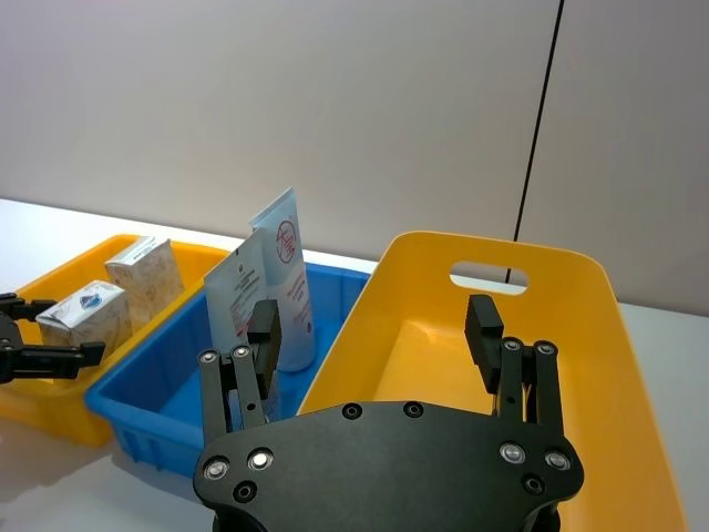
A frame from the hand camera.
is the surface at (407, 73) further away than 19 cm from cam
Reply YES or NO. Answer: YES
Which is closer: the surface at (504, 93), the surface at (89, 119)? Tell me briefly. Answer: The surface at (504, 93), it seems.
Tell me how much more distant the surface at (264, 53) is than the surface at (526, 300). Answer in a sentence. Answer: The surface at (264, 53) sits 12 cm further back.
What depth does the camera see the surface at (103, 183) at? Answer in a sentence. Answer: The camera is 73 cm from the surface at (103, 183).
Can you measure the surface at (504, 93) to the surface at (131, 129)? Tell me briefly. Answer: 54 cm
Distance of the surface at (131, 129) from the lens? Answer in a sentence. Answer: That's 65 cm.
